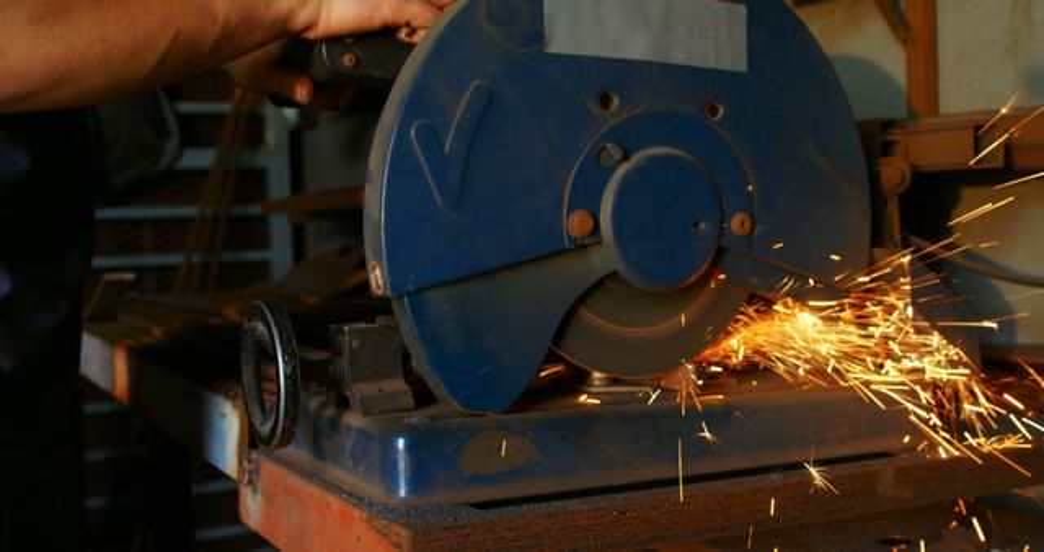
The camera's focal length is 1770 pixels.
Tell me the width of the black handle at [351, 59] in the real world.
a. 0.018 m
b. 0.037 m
b. 0.037 m
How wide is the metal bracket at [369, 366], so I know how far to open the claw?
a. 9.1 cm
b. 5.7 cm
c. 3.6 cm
b. 5.7 cm
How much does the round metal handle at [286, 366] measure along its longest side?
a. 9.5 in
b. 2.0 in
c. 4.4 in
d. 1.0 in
c. 4.4 in
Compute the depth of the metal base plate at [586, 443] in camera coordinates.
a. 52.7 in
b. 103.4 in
a. 52.7 in
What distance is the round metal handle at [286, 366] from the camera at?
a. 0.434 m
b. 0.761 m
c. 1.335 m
c. 1.335 m
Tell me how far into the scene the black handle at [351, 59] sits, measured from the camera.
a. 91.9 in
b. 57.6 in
b. 57.6 in
